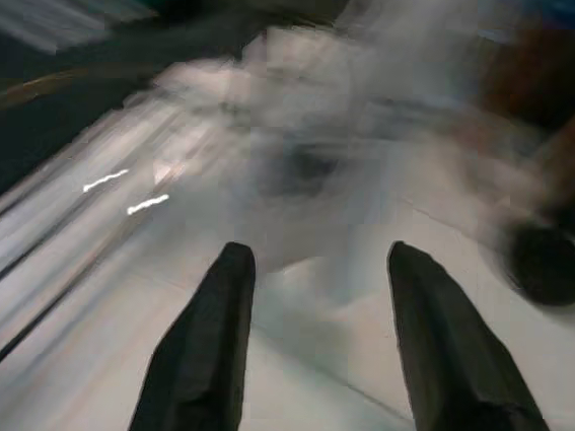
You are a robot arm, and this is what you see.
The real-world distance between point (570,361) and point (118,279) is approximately 93.9 centimeters.
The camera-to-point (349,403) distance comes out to 78.7 centimeters.
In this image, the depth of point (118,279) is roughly 83.7 centimeters.
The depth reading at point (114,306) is 80.7 centimeters.
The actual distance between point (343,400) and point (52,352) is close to 54.1 centimeters.
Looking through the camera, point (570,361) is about 86.2 centimeters away.
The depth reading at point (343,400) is 78.9 centimeters.
